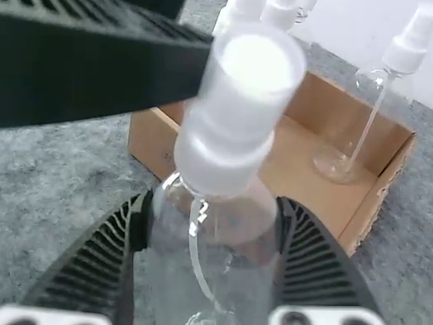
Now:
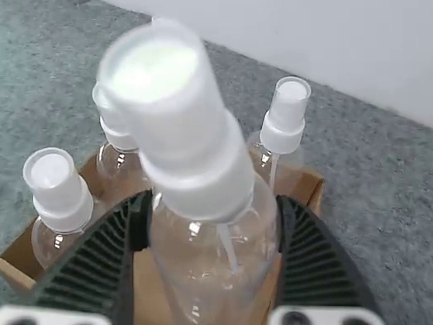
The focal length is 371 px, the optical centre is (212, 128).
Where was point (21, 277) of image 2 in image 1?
[159, 110]
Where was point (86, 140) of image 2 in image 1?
hidden
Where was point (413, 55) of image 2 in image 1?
out of view
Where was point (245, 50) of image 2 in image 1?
[337, 50]
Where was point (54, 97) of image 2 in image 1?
hidden
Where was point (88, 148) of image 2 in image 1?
hidden
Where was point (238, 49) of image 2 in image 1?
[330, 48]
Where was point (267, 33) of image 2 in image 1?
[363, 36]
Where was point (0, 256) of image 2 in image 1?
hidden
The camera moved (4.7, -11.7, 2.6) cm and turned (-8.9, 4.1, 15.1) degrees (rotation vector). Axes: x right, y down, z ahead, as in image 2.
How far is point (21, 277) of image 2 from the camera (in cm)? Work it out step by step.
Match in image 1: (159, 110)
Lens distortion: small
Without the rotation = (159, 110) rotated by (8.9, -4.1, -15.1) degrees = (120, 70)
Disparity in y = 70 - 277 = -207 px
Pixels from centre = 70 - 128 = -58 px
Depth = (focal length × move down - pixels from centre × move ahead) / disparity = (371 × (-11.7) - (-58) × 2.6) / (-207) = (-4340.7 - (-150.8)) / (-207) = -4189.9 / (-207) = 20.2 cm
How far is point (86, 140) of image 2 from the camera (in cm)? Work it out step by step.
Match in image 1: hidden, so can't triangulate
Estimated depth ≈ 34.1 cm
